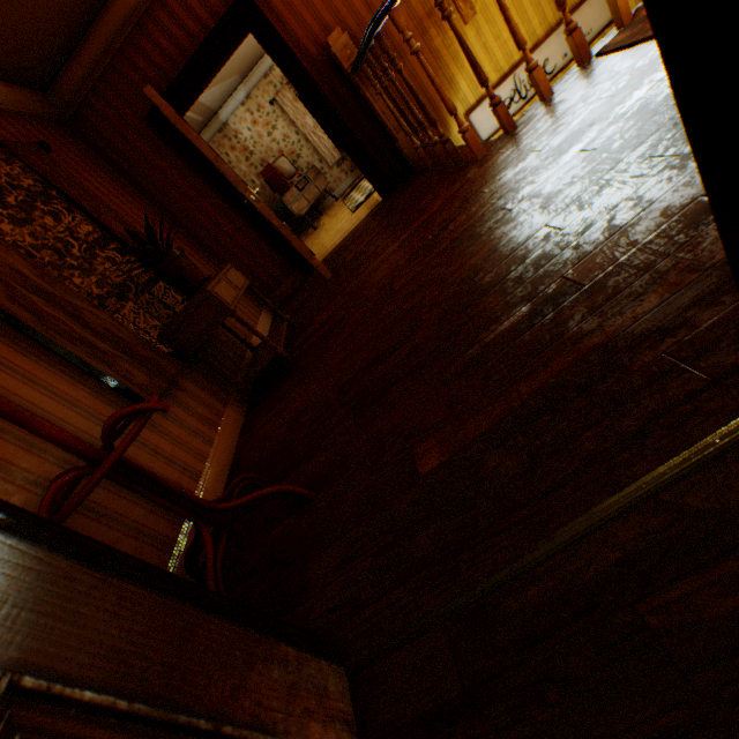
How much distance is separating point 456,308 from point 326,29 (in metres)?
4.13

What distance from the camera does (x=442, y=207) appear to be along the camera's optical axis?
2.96 meters

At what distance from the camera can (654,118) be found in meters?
1.66

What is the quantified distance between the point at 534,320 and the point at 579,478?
647mm

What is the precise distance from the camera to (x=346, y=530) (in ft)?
4.28

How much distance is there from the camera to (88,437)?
6.10ft

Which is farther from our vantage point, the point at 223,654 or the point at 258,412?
the point at 258,412

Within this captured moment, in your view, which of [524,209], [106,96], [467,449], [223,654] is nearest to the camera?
[223,654]

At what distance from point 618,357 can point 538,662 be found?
75 cm

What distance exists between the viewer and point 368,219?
479 centimetres

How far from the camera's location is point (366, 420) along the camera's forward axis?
168 centimetres

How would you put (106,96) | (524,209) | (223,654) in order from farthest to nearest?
1. (106,96)
2. (524,209)
3. (223,654)

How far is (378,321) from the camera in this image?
2.35m

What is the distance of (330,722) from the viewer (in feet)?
2.67

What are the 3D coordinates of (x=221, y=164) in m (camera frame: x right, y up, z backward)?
(-1.41, 1.95, -3.52)

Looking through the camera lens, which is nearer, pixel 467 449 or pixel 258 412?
pixel 467 449

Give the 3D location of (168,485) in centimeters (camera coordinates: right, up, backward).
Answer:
(-79, -45, -144)

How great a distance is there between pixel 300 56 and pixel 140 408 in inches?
179

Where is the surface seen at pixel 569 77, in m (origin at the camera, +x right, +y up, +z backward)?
(1.55, 2.25, -2.85)

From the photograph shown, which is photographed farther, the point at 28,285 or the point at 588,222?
the point at 28,285

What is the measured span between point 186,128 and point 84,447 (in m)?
3.26

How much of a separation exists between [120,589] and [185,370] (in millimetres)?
2356

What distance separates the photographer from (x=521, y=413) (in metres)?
1.11
